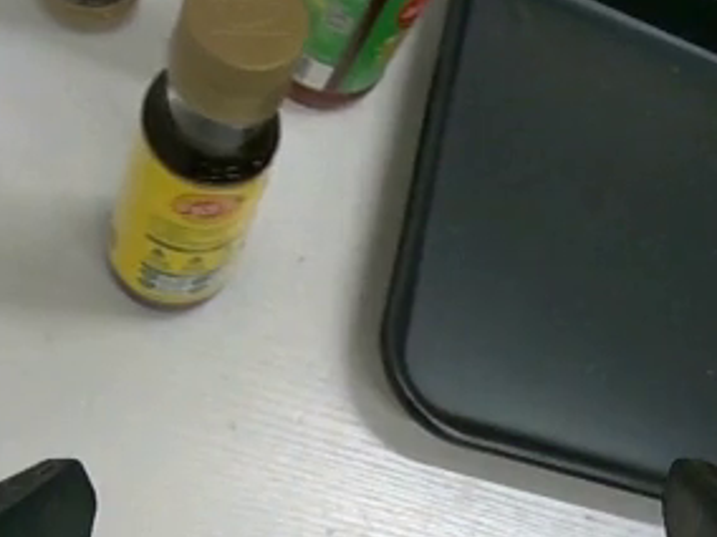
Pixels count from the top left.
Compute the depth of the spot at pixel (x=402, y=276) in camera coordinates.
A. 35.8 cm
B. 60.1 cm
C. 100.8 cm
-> A
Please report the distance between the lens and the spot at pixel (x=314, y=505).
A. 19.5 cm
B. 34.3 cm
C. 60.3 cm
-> B
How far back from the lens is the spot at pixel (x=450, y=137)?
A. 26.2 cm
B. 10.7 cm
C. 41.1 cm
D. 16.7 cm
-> C
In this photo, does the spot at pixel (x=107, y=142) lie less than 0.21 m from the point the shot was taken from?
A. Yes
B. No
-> B
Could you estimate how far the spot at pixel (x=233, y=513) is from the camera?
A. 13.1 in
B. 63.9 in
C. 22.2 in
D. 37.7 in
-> A
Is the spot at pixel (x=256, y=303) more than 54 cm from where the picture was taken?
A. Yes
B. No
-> B
